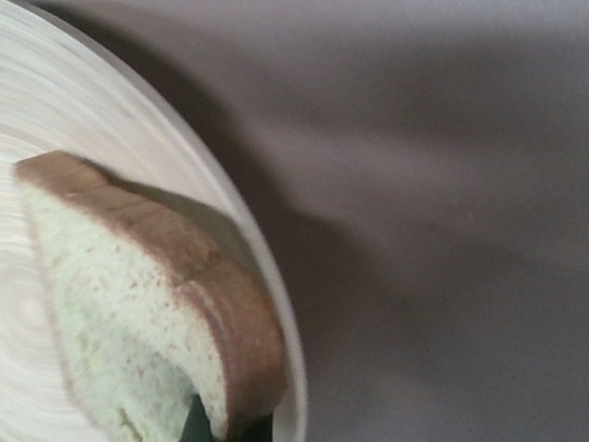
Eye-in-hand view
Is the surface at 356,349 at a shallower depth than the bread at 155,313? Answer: No
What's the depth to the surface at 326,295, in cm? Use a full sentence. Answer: The z-distance from the camera to the surface at 326,295 is 21.9 cm.
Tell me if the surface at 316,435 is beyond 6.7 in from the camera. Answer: Yes
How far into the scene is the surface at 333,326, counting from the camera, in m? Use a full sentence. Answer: The surface at 333,326 is at a depth of 0.223 m.
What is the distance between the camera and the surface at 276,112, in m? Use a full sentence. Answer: The camera is separated from the surface at 276,112 by 0.200 m.
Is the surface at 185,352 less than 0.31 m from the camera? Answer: Yes
